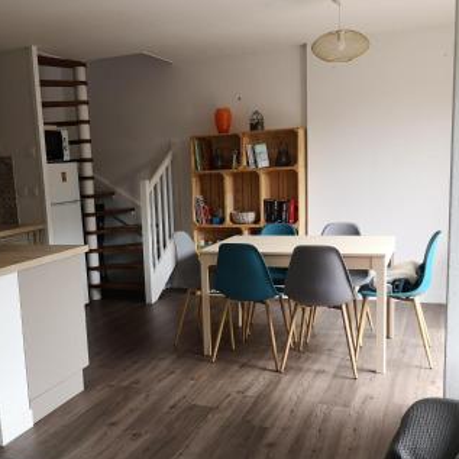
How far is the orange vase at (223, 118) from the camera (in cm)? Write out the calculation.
Edges: (223, 106), (223, 134)
Physical span ≈ 27.1 cm
Span in pixels = 134 - 106 = 28 px
Focal length ≈ 580 px
Depth = focal length × physical span / span in pixels = 580 × 27.1 / 28 = 561.4 cm
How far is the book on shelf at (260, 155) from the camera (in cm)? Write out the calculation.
Edges: (259, 143), (263, 167)
Physical span ≈ 24.2 cm
Span in pixels = √((263 - 259)² + (167 - 143)²) = 24 px
Depth = focal length × physical span / span in pixels = 580 × 24.2 / 24 = 584.8 cm
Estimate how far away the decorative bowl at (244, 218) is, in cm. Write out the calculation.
Edges: (231, 217), (256, 217)
Physical span ≈ 24.7 cm
Span in pixels = 256 - 231 = 25 px
Depth = focal length × physical span / span in pixels = 580 × 24.7 / 25 = 573.0 cm
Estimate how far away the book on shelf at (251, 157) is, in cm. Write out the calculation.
Edges: (249, 144), (252, 168)
Physical span ≈ 23.8 cm
Span in pixels = √((252 - 249)² + (168 - 144)²) = 24 px
Depth = focal length × physical span / span in pixels = 580 × 23.8 / 24 = 575.2 cm
